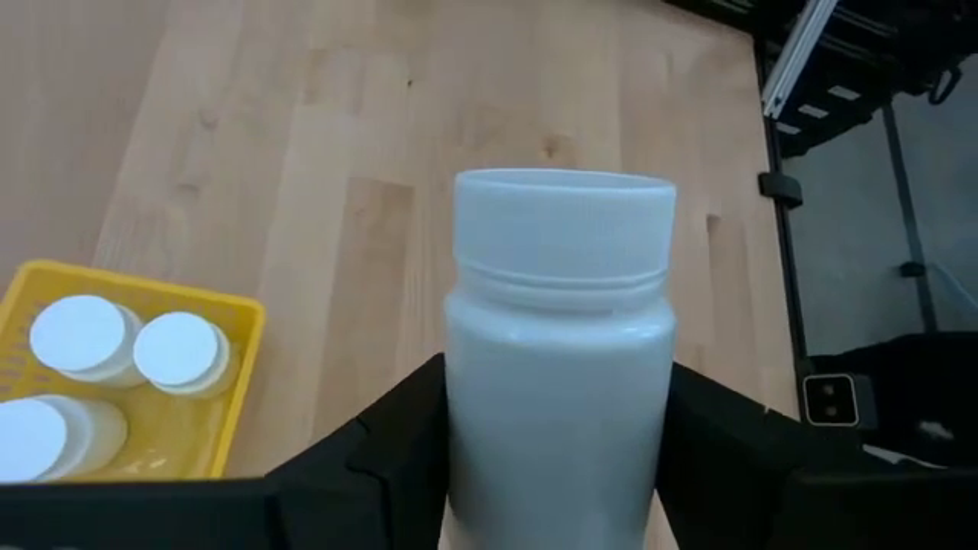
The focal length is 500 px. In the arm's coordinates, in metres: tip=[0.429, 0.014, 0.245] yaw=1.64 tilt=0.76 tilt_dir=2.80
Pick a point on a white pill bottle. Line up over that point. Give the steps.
White pill bottle: at (561, 359)
Spot straight below the gripper: (538, 366)
Gap right in the picture: about -0.012 m (measured in the arm's xy plane; from this camera angle, the point appears right of the landing spot)
Gap up in the picture: about -0.005 m
Picture right, in the arm's axes = (cos(yaw), sin(yaw)) = (cos(1.64), sin(1.64)) = (-0.069, 0.998)
Picture up, in the arm's axes = (-sin(yaw), cos(yaw)) = (-0.998, -0.069)
Move = gap right * picture right + gap up * picture up = -0.012 * (-0.069, 0.998) + (-0.005) * (-0.998, -0.069) = (0.006, -0.012) m
Goal = tip + move = (0.429, 0.014) + (0.006, -0.012) = (0.435, 0.002) m
Length of the move = sqrt(0.006^2 + (-0.012)^2) = 0.013 m
Lined up already (within 0.02 m)? 0.013 < 0.02, so yes
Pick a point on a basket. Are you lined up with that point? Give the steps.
Basket: at (124, 384)
Spot straight below the gripper: (538, 366)
Gap right in the picture: about -0.143 m
Gap up in the picture: about 0.017 m (measured in the arm's xy plane; from this camera angle, the point appears below the landing spot)
Picture right, in the arm's axes = (cos(yaw), sin(yaw)) = (cos(1.64), sin(1.64)) = (-0.069, 0.998)
Picture up, in the arm's axes = (-sin(yaw), cos(yaw)) = (-0.998, -0.069)
Move = gap right * picture right + gap up * picture up = -0.143 * (-0.069, 0.998) + 0.017 * (-0.998, -0.069) = (-0.007, -0.144) m
Goal = tip + move = (0.429, 0.014) + (-0.007, -0.144) = (0.422, -0.130) m
Length of the move = sqrt((-0.007)^2 + (-0.144)^2) = 0.144 m
Lined up (within 0.02 m)? 0.144 >= 0.02, so no
